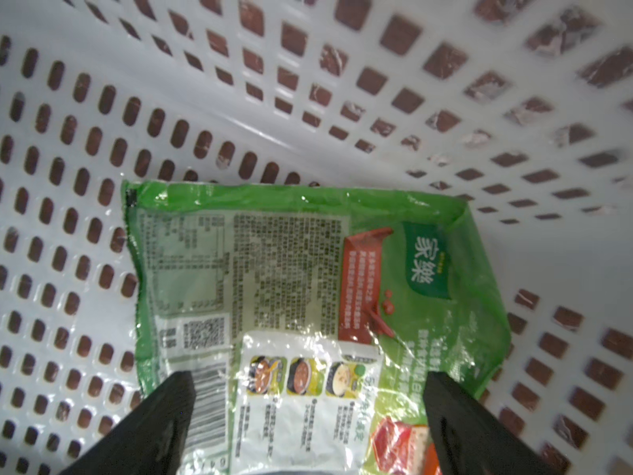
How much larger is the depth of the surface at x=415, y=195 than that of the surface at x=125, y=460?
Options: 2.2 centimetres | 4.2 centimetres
4.2 centimetres
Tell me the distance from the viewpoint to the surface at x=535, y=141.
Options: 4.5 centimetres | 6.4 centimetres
6.4 centimetres
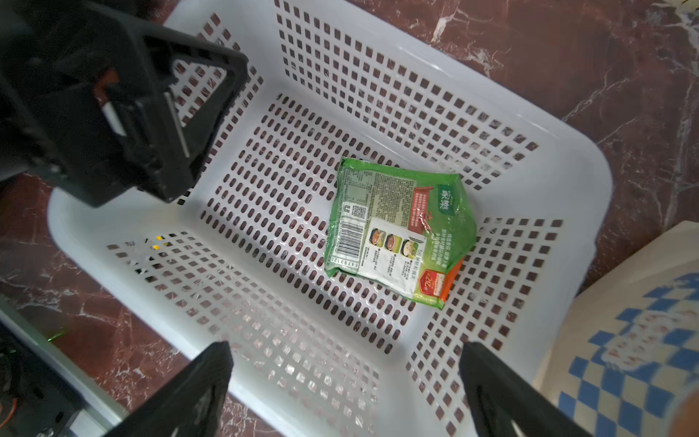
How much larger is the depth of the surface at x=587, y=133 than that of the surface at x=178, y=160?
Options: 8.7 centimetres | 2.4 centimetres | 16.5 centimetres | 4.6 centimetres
16.5 centimetres
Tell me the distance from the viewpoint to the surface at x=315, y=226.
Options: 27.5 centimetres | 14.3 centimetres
27.5 centimetres
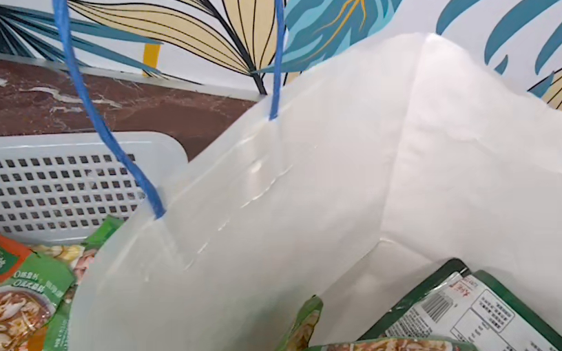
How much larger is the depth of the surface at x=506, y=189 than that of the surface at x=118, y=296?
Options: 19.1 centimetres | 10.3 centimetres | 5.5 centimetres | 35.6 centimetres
10.3 centimetres
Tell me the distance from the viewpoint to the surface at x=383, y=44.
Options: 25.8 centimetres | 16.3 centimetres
25.8 centimetres
